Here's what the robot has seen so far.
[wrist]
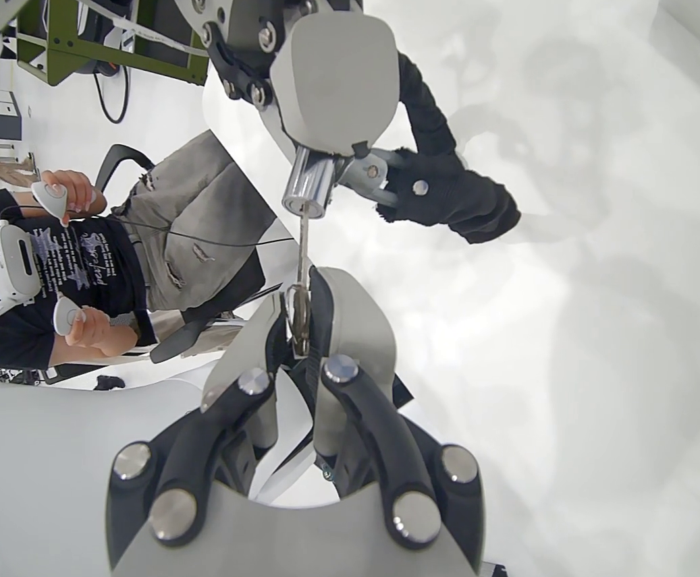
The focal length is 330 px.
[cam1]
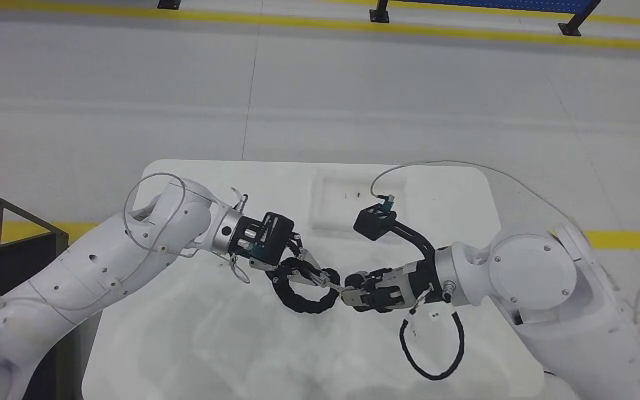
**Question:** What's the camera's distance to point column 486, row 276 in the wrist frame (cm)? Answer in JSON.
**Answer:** {"estimate_cm": 34.2}

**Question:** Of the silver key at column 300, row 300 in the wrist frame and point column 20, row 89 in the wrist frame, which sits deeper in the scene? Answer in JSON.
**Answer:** {"estimate": "point column 20, row 89 in the wrist frame"}

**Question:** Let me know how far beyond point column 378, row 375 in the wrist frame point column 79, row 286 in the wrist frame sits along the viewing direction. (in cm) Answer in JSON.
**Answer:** {"estimate_cm": 54.5}

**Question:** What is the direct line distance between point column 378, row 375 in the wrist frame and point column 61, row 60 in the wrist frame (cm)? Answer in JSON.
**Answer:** {"estimate_cm": 89.4}

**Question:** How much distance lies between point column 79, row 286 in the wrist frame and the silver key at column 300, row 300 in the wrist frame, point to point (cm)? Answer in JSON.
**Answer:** {"estimate_cm": 79.0}

